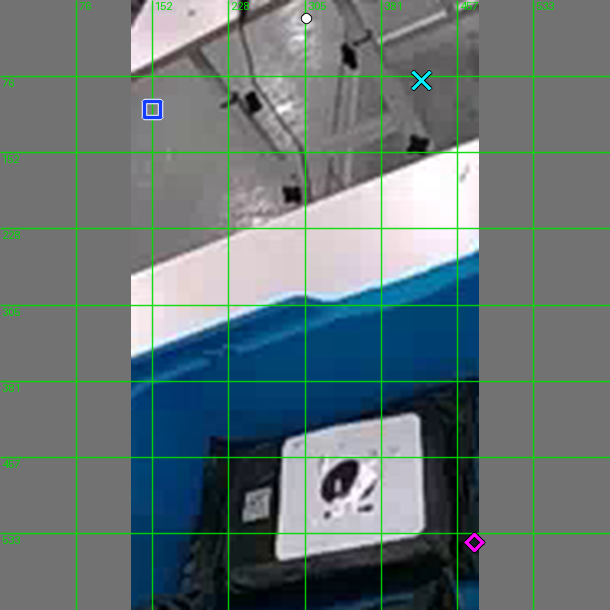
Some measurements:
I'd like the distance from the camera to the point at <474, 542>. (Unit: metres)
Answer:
around 0.27 m
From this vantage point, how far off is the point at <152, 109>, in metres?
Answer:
around 3.11 m
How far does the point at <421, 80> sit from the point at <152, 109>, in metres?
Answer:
around 1.39 m
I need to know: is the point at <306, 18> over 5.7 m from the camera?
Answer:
no
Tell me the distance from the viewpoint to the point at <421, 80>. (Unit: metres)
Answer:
around 2.14 m
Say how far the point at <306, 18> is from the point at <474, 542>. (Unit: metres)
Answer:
around 3.00 m
